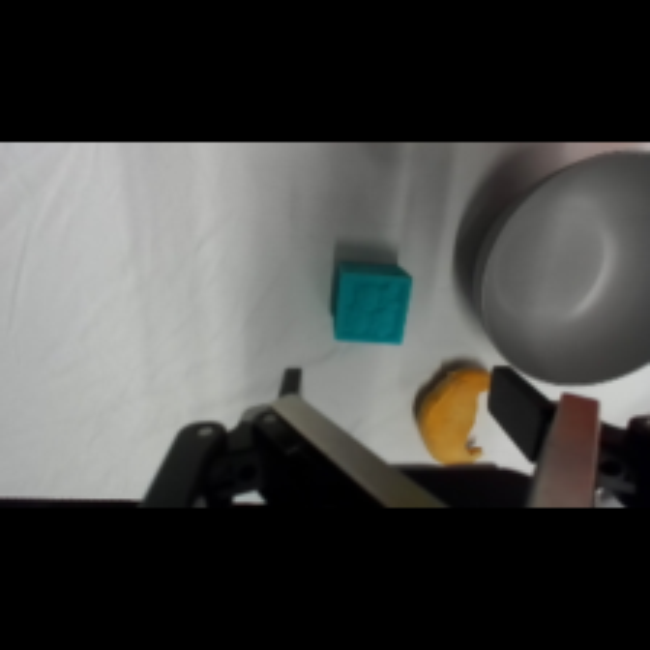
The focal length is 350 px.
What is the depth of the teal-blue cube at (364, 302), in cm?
27.6
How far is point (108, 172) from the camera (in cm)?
28.8
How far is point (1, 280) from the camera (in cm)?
31.5
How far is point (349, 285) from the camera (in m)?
0.270
